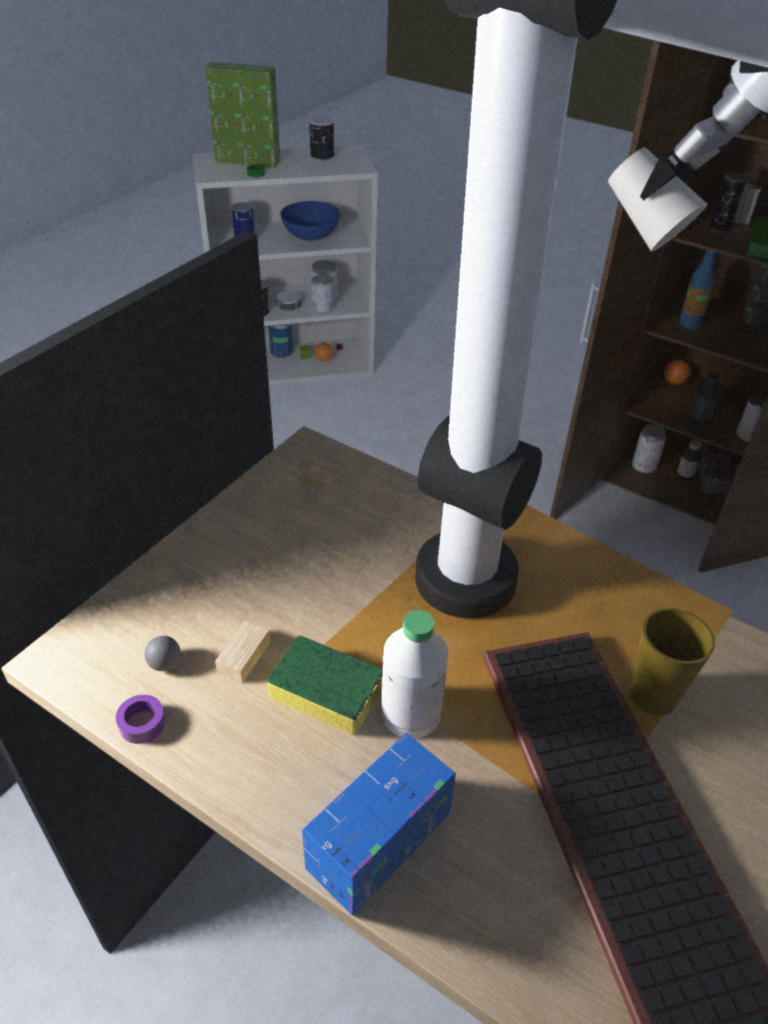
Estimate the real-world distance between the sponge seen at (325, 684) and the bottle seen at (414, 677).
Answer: Approximately 4.8 inches.
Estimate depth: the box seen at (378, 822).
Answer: Around 29.6 inches.
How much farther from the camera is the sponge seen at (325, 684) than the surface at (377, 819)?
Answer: Close to 6.1 inches.
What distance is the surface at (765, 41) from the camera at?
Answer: Approximately 31.7 inches.
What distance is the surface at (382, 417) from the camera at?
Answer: Estimated at 113.7 inches.
